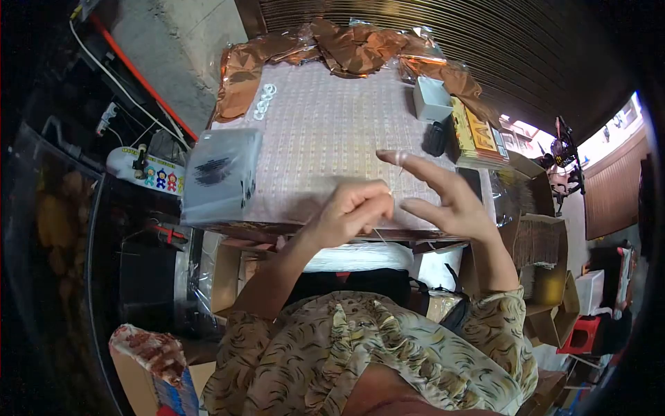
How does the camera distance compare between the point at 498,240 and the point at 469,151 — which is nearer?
the point at 498,240

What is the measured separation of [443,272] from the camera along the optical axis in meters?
0.939

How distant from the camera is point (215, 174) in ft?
1.685

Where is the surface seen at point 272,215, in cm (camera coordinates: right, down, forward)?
(-12.9, 1.8, 49.0)

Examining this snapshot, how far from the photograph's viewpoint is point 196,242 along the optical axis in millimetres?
1114

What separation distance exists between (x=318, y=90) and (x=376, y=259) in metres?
0.544

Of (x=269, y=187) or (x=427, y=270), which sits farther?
(x=427, y=270)

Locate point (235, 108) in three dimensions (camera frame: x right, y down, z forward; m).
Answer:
(-0.309, -0.329, 0.610)

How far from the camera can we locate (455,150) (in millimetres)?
504

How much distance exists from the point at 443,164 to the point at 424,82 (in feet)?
0.825

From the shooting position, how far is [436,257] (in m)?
0.953

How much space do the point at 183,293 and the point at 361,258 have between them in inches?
42.16

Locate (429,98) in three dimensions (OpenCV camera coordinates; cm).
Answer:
(27.9, -29.9, 48.4)

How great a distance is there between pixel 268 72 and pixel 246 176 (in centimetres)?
43.7

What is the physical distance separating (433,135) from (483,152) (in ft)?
0.493

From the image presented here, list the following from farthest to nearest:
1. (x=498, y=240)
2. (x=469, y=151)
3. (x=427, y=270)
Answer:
(x=427, y=270), (x=469, y=151), (x=498, y=240)

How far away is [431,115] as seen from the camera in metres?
0.519

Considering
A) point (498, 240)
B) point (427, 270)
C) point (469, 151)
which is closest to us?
point (498, 240)

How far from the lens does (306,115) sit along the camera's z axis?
57.4 cm

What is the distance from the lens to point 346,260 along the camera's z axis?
59.9 centimetres

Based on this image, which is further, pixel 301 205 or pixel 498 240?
pixel 301 205

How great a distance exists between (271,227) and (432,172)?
1.216ft

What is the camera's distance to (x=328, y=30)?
642mm
